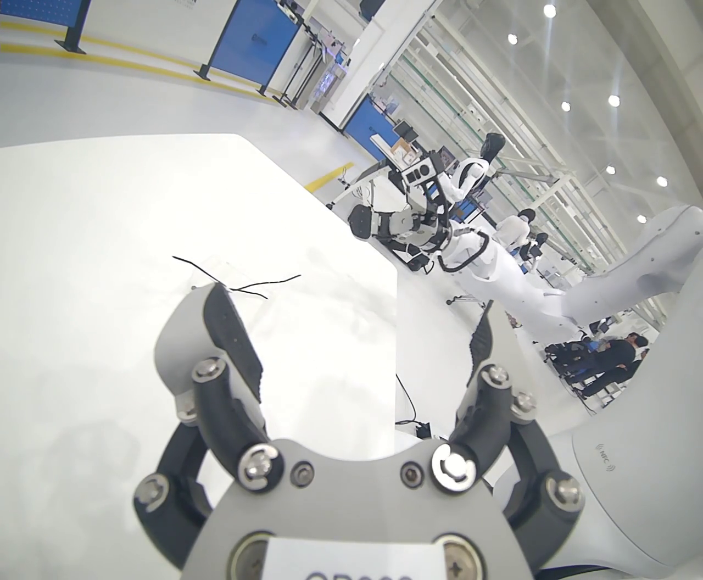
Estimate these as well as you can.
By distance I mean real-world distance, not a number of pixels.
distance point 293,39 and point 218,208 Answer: 484.2 cm
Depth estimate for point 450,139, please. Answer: 537.8 cm
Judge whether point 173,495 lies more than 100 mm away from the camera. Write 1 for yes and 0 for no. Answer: 0
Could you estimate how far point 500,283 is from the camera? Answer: 48.7 cm
